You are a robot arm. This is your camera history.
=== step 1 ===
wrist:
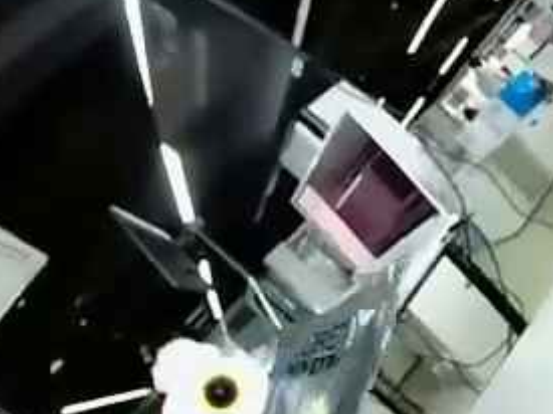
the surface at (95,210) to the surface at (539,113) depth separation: 1.8 ft
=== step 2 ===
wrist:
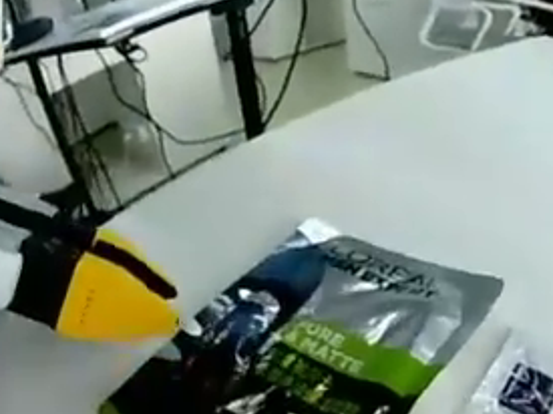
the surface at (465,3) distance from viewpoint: 6.4 ft
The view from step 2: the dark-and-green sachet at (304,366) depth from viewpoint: 0.5 ft
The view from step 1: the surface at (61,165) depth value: 8.0 ft
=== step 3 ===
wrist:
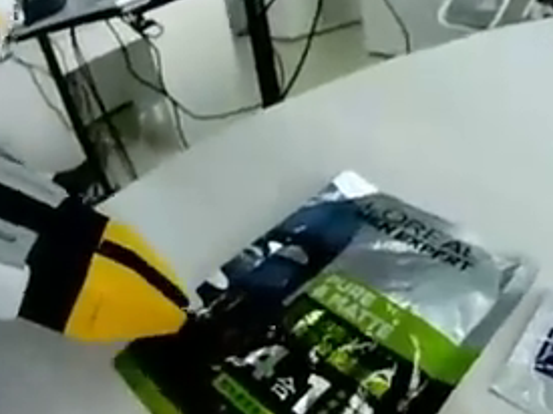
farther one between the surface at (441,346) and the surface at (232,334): The surface at (232,334)
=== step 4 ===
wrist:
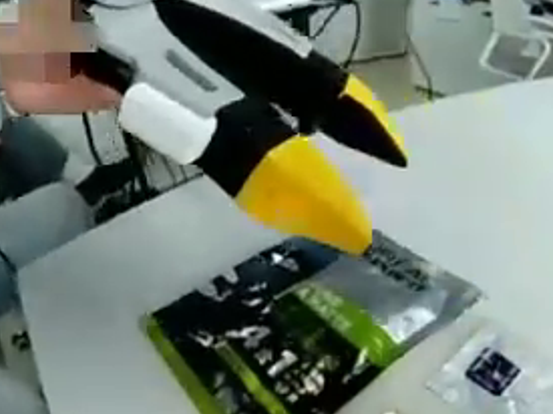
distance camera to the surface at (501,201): 1.0 ft
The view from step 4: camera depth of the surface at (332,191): 0.5 ft
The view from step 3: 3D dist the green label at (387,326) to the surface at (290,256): 0.2 ft
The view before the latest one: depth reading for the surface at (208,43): 5.8 ft
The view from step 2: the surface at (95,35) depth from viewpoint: 1.2 ft
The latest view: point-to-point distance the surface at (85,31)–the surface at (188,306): 0.5 ft
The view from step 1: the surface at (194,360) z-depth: 0.8 ft
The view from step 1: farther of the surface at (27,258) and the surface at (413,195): The surface at (27,258)
